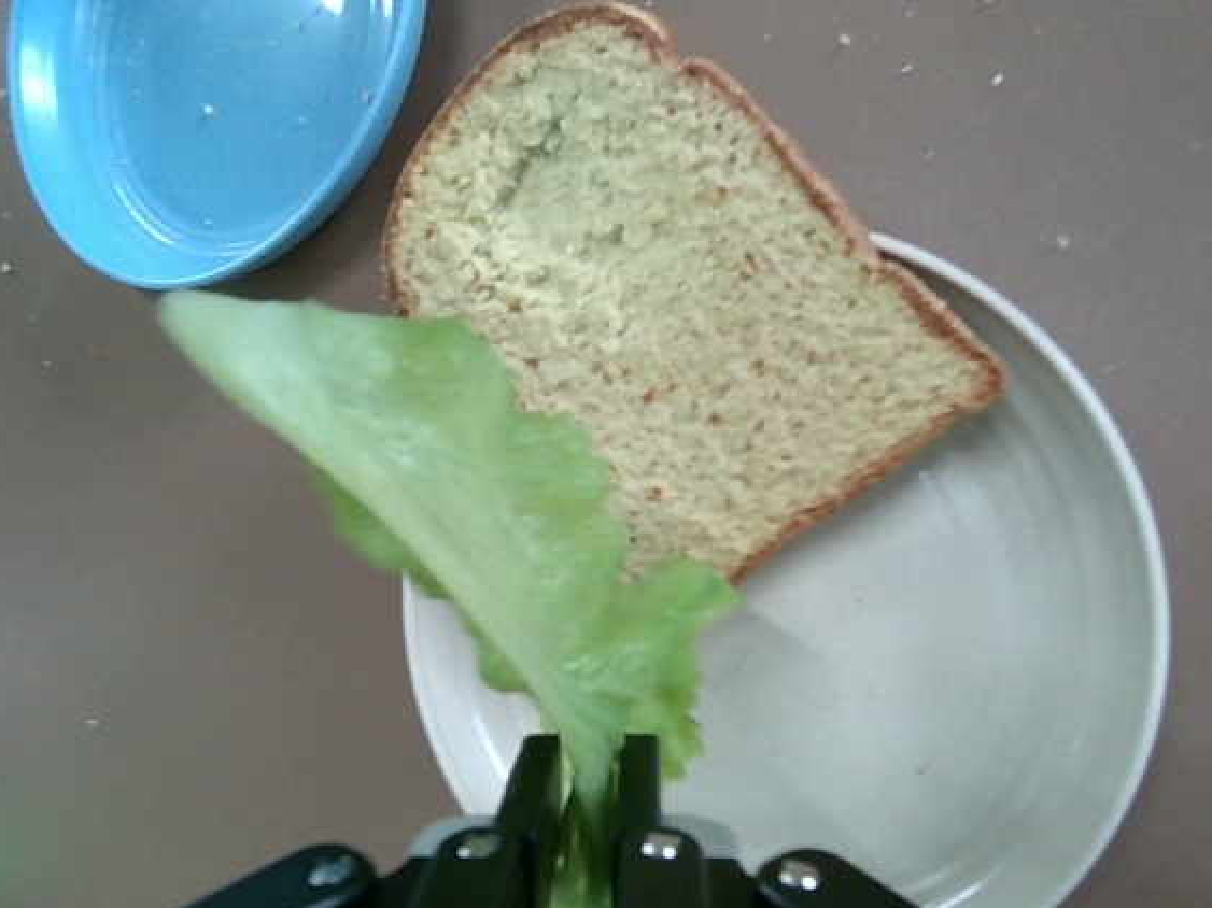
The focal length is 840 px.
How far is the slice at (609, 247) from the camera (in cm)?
21.0
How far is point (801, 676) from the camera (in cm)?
22.5
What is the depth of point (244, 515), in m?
0.309
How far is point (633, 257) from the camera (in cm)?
20.4
